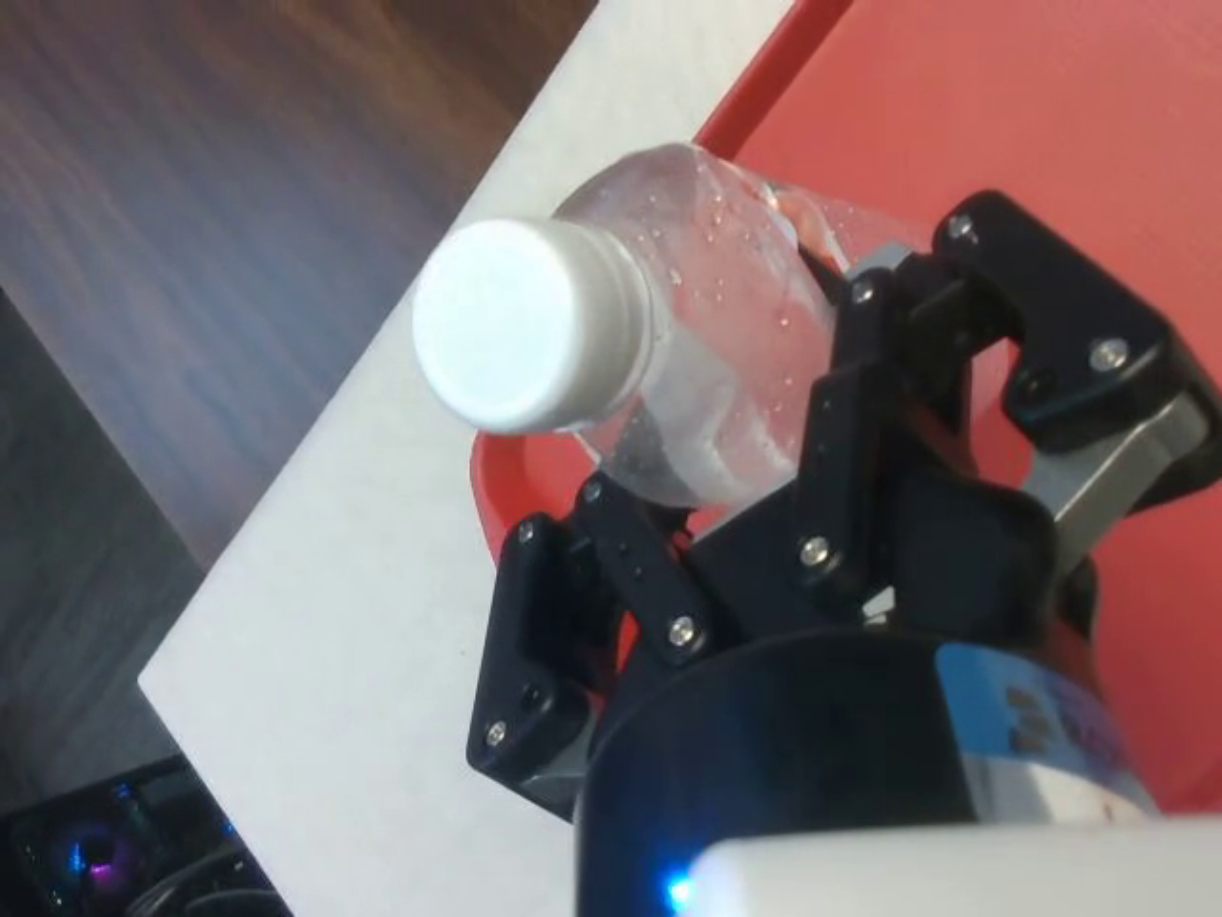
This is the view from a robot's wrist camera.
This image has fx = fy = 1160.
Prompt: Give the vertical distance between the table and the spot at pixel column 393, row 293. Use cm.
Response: 0.0

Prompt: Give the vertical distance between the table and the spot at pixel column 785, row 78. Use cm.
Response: 1.6

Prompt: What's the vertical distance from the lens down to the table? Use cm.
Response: 38.2

